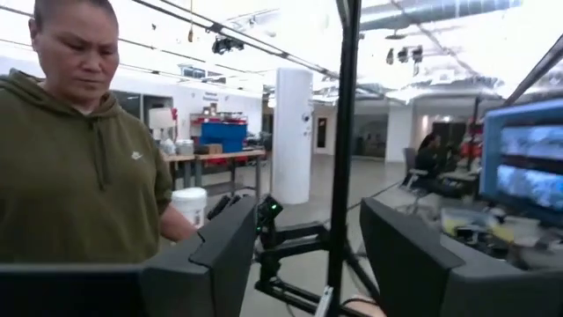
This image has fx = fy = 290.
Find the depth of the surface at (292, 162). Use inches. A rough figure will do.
191 inches
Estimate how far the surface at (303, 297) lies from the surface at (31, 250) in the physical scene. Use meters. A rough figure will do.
0.71 meters
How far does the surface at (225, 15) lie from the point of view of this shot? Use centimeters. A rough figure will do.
415 centimeters
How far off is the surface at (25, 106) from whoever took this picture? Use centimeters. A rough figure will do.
54 centimeters
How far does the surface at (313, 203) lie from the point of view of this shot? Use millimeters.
5072 millimeters
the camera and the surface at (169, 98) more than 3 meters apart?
yes
